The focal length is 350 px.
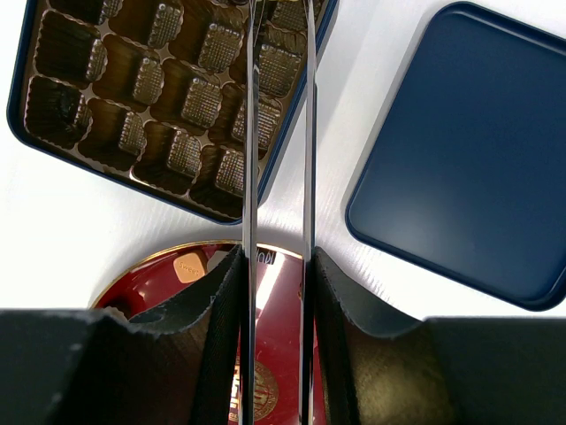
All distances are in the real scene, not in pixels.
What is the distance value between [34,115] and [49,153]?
36 mm

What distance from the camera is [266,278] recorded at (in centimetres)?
29.5

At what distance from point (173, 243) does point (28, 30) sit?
180 millimetres

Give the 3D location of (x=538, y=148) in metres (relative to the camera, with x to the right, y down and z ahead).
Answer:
(0.192, -0.048, 0.259)

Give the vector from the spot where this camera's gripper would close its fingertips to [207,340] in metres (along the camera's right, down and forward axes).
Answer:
(-0.012, 0.007, -0.082)

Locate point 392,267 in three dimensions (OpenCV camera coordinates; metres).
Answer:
(0.090, 0.046, 0.287)

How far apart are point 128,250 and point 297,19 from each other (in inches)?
9.25

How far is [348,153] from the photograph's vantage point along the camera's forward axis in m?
0.273

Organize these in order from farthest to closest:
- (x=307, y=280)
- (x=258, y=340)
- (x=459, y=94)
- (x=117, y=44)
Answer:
(x=258, y=340)
(x=459, y=94)
(x=117, y=44)
(x=307, y=280)

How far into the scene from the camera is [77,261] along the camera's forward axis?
12.37 inches

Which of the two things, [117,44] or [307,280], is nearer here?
[307,280]

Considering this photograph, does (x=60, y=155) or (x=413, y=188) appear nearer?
(x=60, y=155)

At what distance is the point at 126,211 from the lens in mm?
300

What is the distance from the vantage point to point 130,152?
283 millimetres

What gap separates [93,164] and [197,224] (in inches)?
3.64

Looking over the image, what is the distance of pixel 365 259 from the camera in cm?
28.8

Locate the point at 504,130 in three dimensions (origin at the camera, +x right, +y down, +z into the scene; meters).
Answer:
(0.166, -0.062, 0.259)

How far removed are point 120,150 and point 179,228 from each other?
0.080m

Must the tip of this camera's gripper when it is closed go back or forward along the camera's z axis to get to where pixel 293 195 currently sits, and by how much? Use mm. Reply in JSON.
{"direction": "forward", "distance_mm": 135}

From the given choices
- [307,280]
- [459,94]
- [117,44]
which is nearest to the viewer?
[307,280]

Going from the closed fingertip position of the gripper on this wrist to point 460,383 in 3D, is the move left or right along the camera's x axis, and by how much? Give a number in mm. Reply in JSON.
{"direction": "right", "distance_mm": 18}

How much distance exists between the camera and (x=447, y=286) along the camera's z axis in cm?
28.6

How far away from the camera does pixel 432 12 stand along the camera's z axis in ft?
0.813

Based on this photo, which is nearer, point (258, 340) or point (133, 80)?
point (133, 80)

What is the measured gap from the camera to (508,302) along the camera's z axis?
28.4 centimetres

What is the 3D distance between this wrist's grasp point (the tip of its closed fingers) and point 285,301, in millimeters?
159

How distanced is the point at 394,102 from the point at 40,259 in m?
0.340
